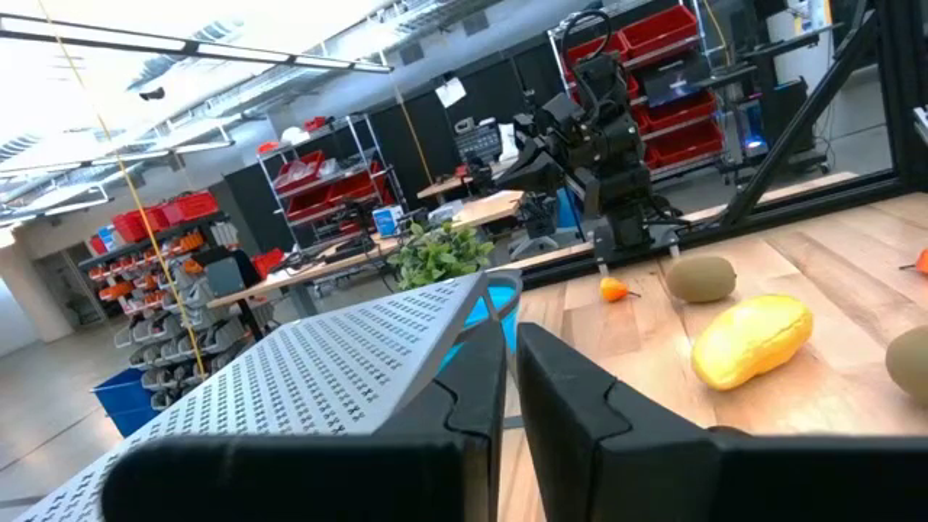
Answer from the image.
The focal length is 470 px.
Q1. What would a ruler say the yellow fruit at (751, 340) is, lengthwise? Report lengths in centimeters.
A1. 11.1 centimeters

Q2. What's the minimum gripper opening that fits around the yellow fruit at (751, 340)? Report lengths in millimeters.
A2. 58 millimeters

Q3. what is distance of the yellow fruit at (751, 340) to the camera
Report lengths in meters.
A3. 0.378 meters

